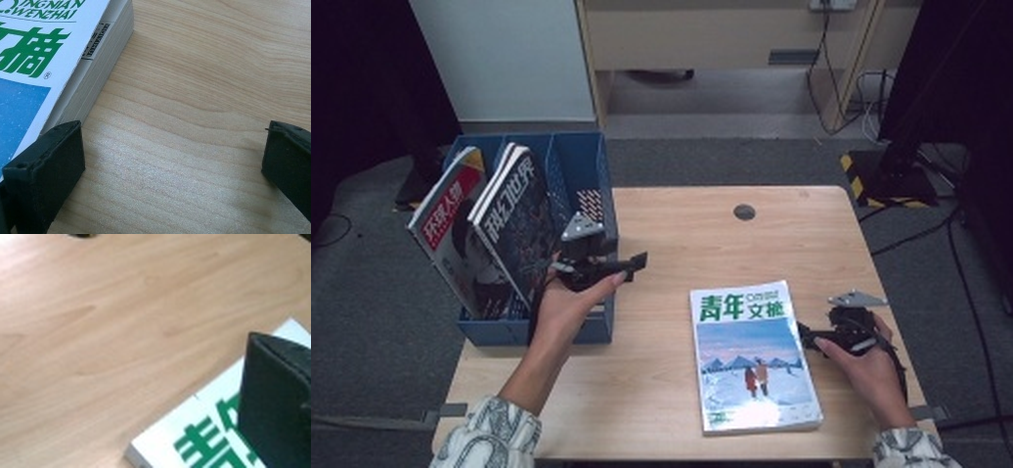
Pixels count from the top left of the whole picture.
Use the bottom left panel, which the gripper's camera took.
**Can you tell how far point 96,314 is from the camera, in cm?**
about 37.5 centimeters

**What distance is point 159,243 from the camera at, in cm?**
about 47.3 centimeters

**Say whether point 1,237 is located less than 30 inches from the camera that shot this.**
yes

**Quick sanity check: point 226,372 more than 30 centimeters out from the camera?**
yes

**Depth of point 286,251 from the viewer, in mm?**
about 542 millimeters

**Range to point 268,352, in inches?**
about 3.5 inches

